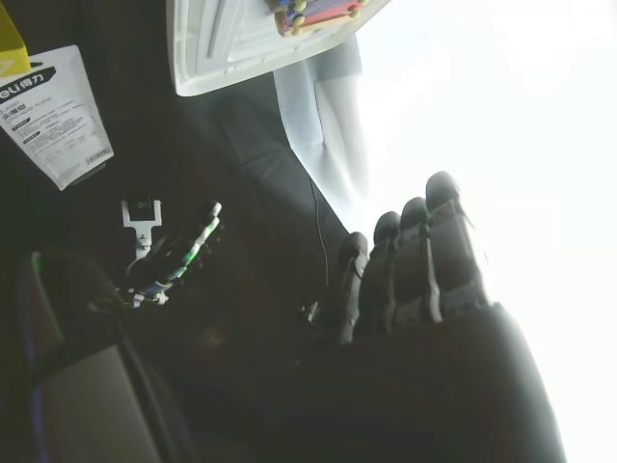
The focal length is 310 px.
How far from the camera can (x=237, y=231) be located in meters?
0.705

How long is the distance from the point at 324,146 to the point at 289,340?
1.463 feet

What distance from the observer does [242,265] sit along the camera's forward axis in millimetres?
710

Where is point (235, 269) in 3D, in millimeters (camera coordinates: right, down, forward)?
(-218, 78, 709)

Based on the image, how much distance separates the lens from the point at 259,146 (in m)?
0.682

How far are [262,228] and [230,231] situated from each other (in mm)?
73

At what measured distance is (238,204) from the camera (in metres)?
0.700

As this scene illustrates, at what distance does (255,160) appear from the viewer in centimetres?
69.0

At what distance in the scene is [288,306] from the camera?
714mm

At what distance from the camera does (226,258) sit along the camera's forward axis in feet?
2.318

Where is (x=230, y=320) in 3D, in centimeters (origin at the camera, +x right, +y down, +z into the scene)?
(-23.2, 19.9, 71.6)

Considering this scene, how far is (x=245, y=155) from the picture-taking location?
685 mm

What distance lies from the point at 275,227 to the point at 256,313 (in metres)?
0.206

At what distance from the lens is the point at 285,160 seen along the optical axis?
68.6 cm

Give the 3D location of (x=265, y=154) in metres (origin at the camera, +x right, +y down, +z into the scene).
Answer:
(-0.145, -0.181, 0.688)
